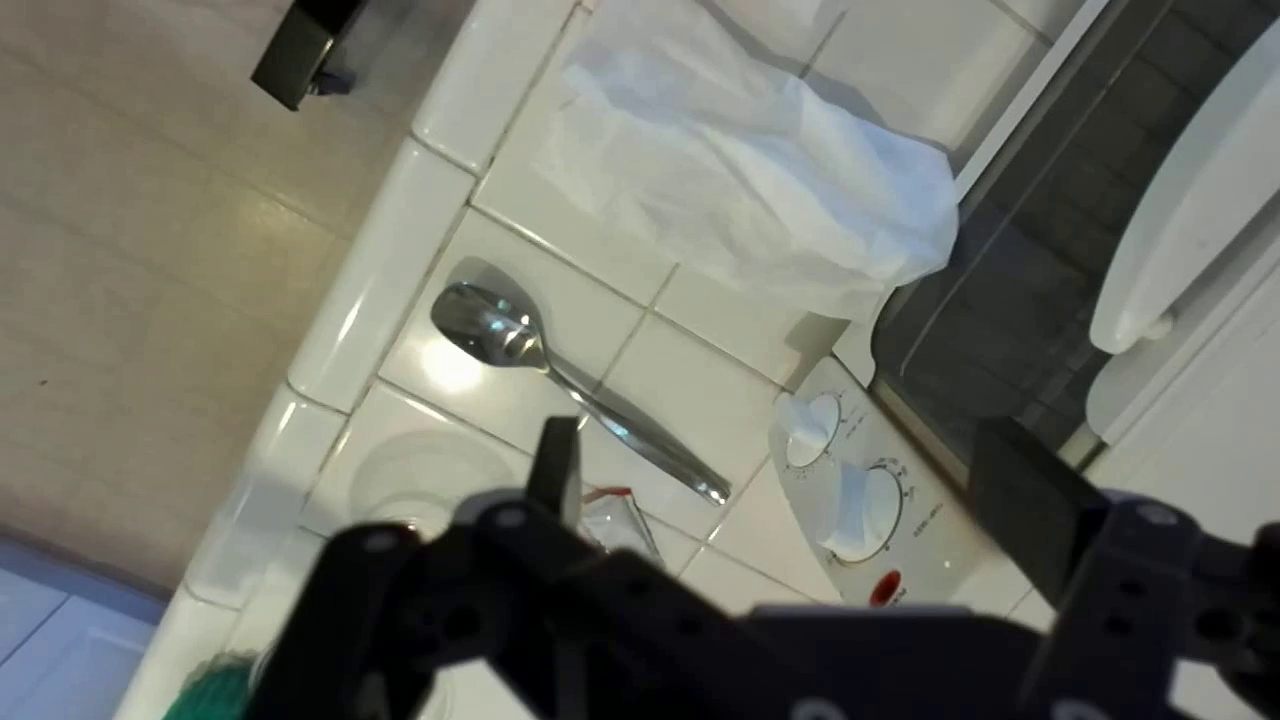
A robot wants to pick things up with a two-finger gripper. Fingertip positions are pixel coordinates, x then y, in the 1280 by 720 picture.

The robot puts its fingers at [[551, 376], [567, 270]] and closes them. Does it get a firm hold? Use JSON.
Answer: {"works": false, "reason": "slips"}

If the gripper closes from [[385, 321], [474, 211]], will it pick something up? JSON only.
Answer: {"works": false, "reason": "misses"}

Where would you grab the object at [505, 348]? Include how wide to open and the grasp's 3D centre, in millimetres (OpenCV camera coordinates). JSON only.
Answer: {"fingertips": [[463, 363], [532, 291]], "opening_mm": 57, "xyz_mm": [-78, -18, 395]}

